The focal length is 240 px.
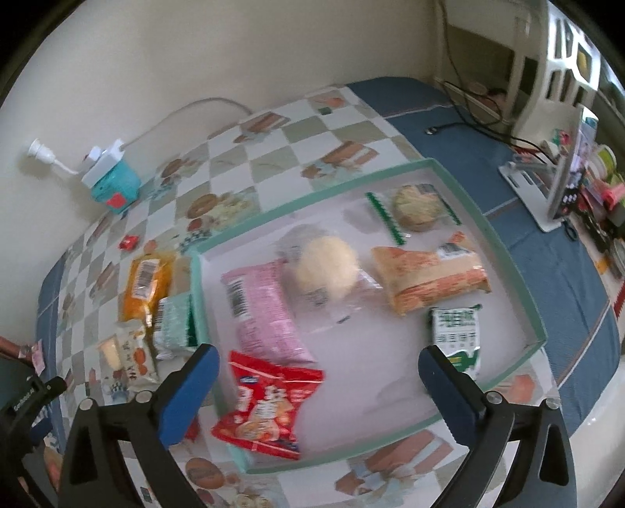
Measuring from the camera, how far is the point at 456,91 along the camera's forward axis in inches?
13.10

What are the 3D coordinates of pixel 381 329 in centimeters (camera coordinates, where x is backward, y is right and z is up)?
(-19.9, 5.6, -4.7)

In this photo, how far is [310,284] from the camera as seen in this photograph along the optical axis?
0.600ft

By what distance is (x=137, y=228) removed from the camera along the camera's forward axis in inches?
12.80

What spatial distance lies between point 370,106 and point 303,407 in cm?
44.8

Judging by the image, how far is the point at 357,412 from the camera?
0.175 meters

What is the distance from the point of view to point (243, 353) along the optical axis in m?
0.178

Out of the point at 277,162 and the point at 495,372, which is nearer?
the point at 495,372

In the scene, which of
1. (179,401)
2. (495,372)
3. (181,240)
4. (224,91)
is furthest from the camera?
(224,91)

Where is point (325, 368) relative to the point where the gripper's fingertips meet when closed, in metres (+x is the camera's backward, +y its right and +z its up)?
(-0.065, 0.006, -0.043)

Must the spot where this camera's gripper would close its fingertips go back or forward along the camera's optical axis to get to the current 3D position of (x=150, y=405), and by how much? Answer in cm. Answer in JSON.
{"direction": "back", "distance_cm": 7.2}

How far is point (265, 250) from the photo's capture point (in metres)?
0.250

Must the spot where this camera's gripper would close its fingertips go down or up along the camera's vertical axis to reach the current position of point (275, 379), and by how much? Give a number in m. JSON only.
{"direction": "down", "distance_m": 0.039}

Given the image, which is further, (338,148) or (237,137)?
(237,137)

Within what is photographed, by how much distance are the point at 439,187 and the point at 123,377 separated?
0.468 m

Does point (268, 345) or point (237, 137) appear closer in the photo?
point (268, 345)

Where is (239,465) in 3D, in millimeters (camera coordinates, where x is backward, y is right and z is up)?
(-144, -64, -156)

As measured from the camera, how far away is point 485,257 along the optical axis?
202 mm

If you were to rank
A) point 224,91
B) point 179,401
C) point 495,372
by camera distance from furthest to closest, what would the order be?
1. point 224,91
2. point 495,372
3. point 179,401

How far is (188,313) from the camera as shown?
212 millimetres

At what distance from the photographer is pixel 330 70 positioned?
0.356 m

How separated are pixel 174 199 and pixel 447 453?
47.9 cm

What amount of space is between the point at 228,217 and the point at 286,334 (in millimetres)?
181

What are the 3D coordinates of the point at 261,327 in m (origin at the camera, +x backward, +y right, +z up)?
(-0.180, -0.043, -0.041)

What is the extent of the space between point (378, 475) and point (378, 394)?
7.7 centimetres

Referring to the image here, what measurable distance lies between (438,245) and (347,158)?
0.531 ft

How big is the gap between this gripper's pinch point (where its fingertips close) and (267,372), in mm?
60
